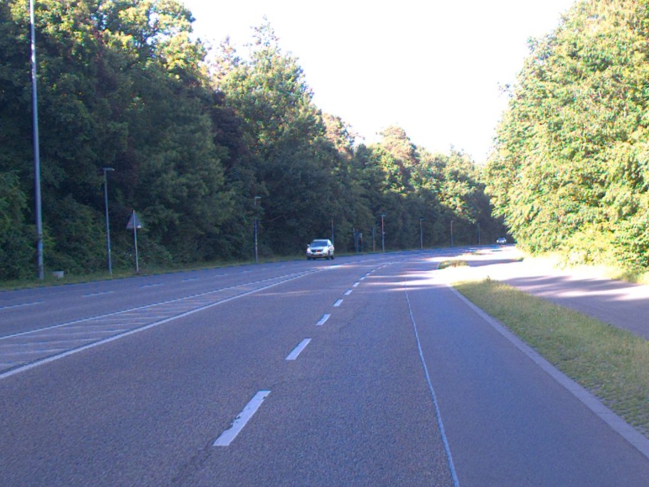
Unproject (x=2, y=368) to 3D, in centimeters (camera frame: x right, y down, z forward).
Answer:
(-398, 148, 1374)

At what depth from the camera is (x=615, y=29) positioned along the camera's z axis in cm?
5210

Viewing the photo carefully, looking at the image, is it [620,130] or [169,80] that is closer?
[620,130]

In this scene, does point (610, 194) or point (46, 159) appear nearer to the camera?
point (610, 194)

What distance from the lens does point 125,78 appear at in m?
67.0

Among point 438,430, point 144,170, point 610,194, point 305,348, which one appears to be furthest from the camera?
point 144,170

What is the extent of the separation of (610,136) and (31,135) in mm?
28545

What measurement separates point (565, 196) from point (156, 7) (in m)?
32.5

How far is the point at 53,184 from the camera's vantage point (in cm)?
5268

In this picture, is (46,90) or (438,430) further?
(46,90)

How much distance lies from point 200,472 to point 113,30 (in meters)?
66.1

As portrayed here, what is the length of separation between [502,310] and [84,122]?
33.7 metres

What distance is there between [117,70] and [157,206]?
8295 millimetres

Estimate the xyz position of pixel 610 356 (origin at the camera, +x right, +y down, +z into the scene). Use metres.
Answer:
(3.75, 1.42, 13.92)

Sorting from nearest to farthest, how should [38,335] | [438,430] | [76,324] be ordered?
[438,430] → [38,335] → [76,324]

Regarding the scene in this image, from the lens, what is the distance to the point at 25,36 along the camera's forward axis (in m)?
51.2

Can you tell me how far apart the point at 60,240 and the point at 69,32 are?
9.88m

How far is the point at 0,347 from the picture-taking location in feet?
54.8

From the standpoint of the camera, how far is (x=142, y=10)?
70895 mm

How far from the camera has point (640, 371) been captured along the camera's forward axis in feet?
40.2

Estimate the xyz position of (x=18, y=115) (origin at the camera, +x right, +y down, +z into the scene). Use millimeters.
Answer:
(-15489, -6189, 56074)

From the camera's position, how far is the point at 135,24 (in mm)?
70046

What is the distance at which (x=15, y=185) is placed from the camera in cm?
5200
